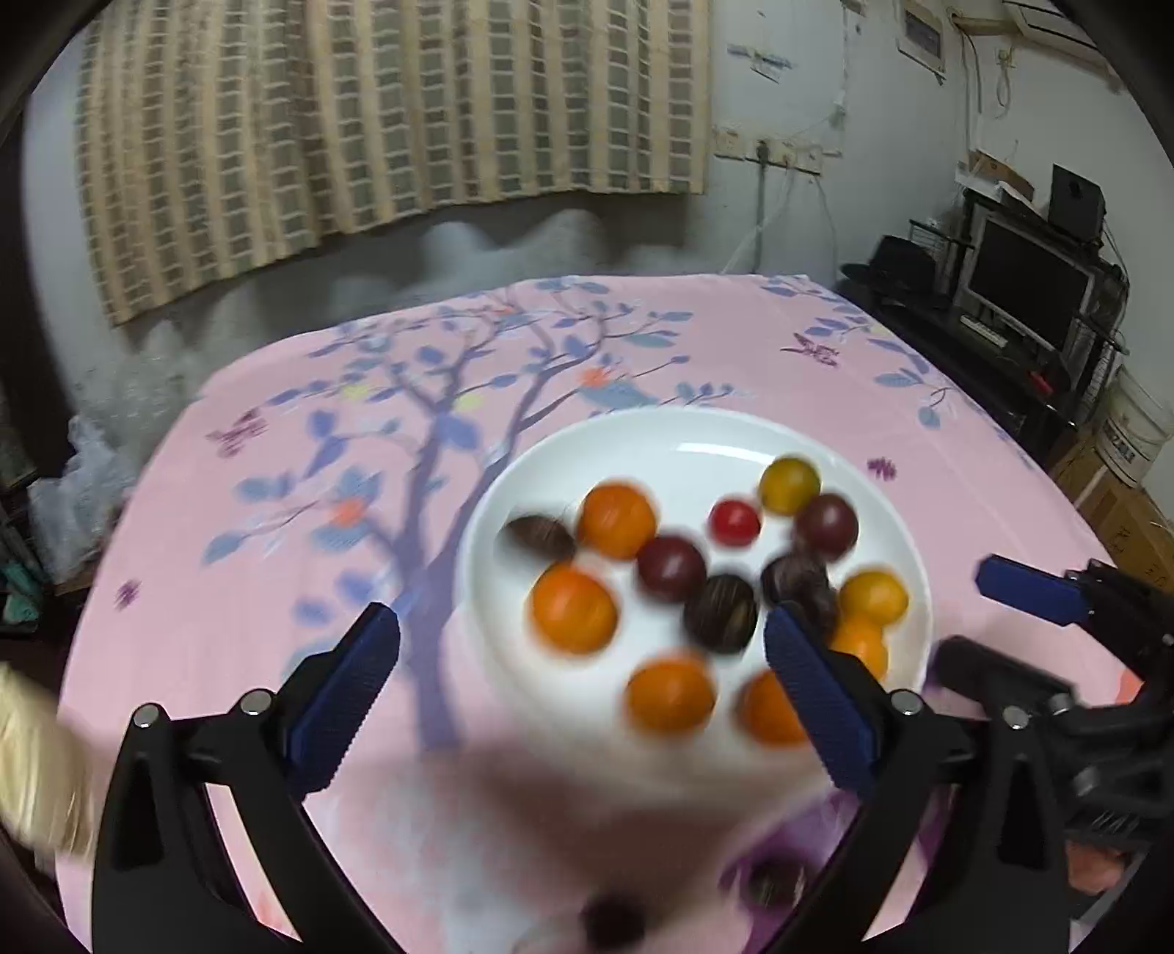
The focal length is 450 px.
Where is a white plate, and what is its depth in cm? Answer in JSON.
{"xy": [690, 455], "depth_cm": 29.9}
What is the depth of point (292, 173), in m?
0.506
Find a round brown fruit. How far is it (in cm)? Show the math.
Position in the image: (670, 568)
Edges: (645, 543), (693, 591)
Size in pixels = √((693 − 645)² + (591 − 543)²) = 68 px
Actual size ≈ 3.2 cm
Depth = focal length × actual size ÷ size in pixels = 450 × 3.2 ÷ 68 = 21.2 cm
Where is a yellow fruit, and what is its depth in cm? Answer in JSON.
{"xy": [874, 594], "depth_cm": 18.4}
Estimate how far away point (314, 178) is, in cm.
55.5
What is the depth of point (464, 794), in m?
0.158
